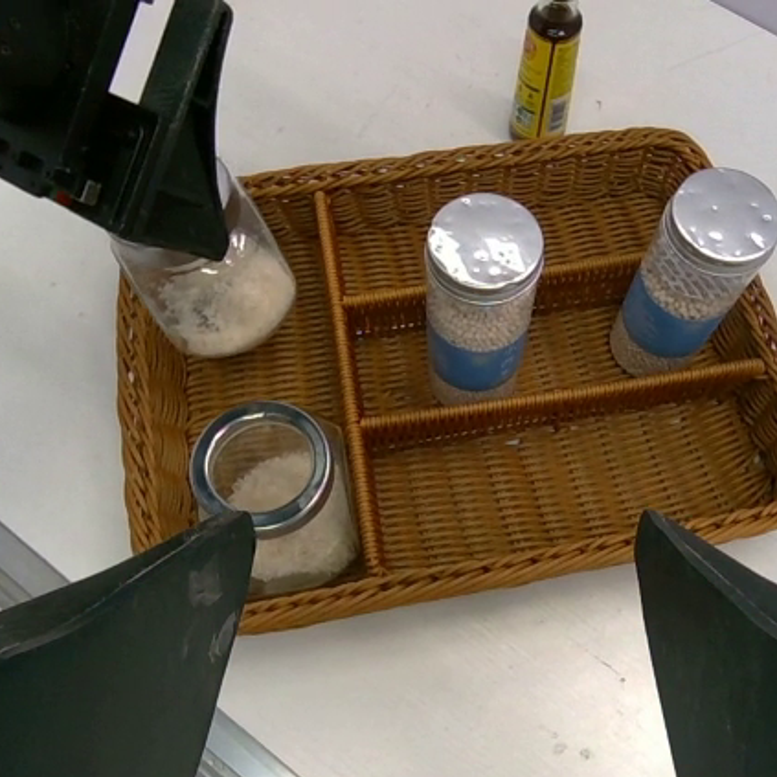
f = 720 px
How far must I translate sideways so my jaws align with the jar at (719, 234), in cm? Right 12.8 centimeters.
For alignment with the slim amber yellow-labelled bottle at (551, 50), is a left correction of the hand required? No.
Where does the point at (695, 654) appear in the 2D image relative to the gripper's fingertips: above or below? Below.
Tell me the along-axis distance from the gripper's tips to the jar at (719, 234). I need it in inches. 9.0 inches.
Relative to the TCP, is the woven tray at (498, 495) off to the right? Yes.
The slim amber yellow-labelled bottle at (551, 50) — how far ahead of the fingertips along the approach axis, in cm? 43.4 centimeters.
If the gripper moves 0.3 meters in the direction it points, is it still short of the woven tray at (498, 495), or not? No.
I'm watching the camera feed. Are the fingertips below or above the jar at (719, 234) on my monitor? Below.
